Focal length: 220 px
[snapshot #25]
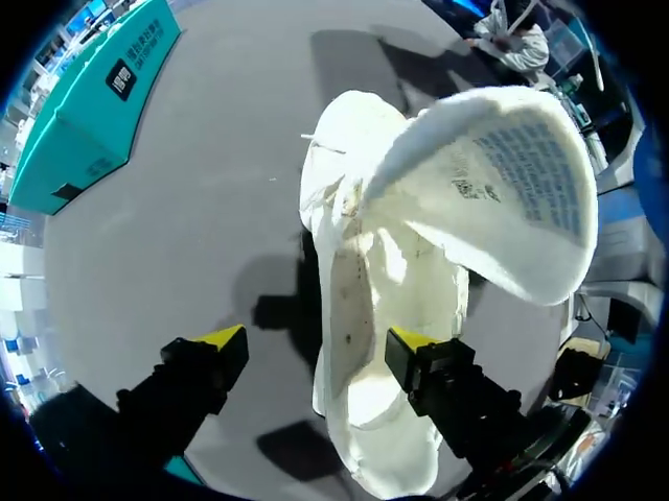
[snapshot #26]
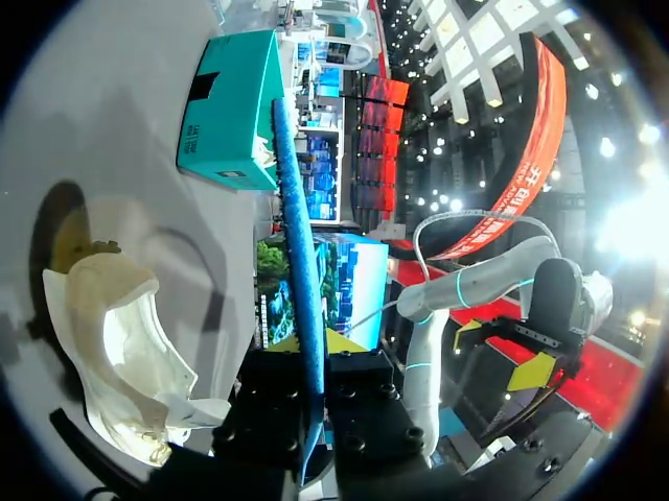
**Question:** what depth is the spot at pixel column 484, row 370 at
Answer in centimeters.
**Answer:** The camera is separated from the spot at pixel column 484, row 370 by 350.5 cm.

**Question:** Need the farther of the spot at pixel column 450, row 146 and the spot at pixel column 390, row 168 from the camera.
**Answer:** Between the spot at pixel column 450, row 146 and the spot at pixel column 390, row 168, the more distant from the lens is the spot at pixel column 390, row 168.

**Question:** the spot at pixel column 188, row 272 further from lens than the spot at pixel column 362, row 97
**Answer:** nope

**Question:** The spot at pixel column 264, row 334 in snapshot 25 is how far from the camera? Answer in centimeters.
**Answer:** The picture puts the spot at pixel column 264, row 334 in snapshot 25 at a depth of 17.4 cm.

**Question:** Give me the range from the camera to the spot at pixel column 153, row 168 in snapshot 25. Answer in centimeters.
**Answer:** As far as I can tell, the spot at pixel column 153, row 168 in snapshot 25 is 18.0 cm from the camera.

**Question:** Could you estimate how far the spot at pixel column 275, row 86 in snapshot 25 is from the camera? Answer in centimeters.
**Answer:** The camera depth at the spot at pixel column 275, row 86 in snapshot 25 is 19.6 cm.

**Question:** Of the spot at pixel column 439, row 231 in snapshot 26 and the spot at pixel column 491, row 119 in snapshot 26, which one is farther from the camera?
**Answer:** For the spot at pixel column 491, row 119 in snapshot 26 versus the spot at pixel column 439, row 231 in snapshot 26, the deeper object is the spot at pixel column 439, row 231 in snapshot 26.

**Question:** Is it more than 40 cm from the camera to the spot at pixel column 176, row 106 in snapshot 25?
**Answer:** nope

